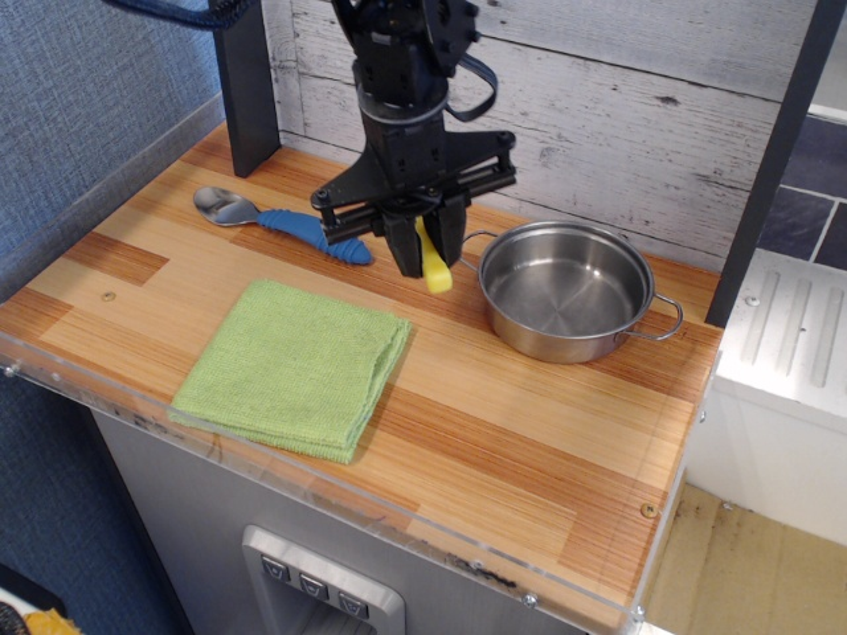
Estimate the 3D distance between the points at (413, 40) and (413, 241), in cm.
11.3
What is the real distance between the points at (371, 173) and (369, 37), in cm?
7.7
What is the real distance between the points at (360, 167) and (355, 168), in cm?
0.3
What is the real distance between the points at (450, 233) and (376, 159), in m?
0.05
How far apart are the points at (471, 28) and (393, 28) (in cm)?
4.0
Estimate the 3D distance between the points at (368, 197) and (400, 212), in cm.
1.9
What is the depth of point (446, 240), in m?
0.41
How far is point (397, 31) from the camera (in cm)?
31.3
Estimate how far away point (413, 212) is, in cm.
39.8
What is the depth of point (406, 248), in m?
0.40
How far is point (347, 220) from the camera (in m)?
0.39
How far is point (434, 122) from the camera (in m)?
0.35
